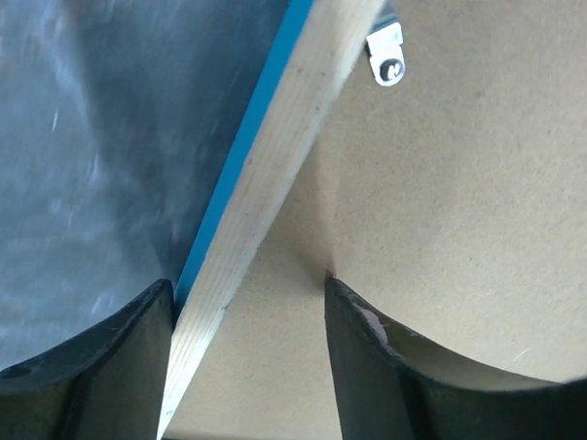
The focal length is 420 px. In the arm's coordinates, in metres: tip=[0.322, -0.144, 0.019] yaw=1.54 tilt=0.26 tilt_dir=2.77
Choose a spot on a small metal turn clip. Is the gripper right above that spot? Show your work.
Small metal turn clip: at (386, 54)
Where the gripper would land: (248, 276)
Error right in the picture: about 0.038 m
Error up in the picture: about 0.076 m
Picture right, in the arm's axes = (cos(yaw), sin(yaw)) = (cos(1.54), sin(1.54)) = (0.031, 1.000)
Picture up, in the arm's axes = (-sin(yaw), cos(yaw)) = (-1.000, 0.031)
Move = error right * picture right + error up * picture up = 0.038 * (0.031, 1.000) + 0.076 * (-1.000, 0.031) = (-0.075, 0.040) m
Goal = tip + move = (0.322, -0.144) + (-0.075, 0.040) = (0.247, -0.104) m
Length of the move = sqrt((-0.075)^2 + 0.040^2) = 0.085 m
Lined up (within 0.02 m)? 0.085 >= 0.02, so no
